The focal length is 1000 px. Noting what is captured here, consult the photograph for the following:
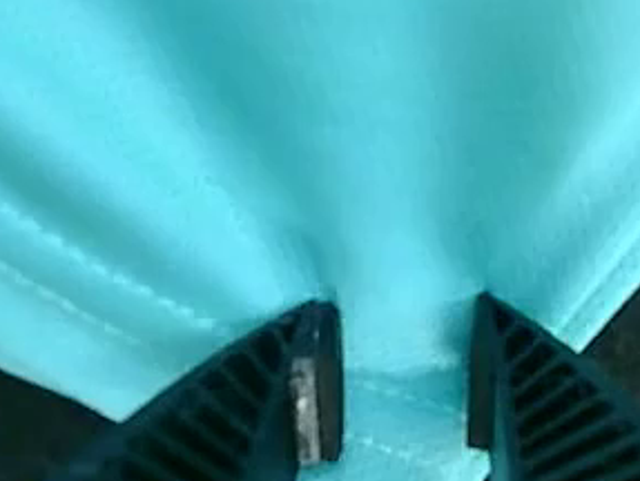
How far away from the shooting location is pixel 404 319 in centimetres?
12.7

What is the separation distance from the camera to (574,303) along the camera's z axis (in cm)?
12.1

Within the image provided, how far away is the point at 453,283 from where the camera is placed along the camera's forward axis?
0.409ft

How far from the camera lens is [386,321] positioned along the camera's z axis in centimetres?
12.7

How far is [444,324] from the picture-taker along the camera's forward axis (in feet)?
0.413

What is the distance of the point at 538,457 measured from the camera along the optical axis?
0.096 m

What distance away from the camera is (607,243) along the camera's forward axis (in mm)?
118
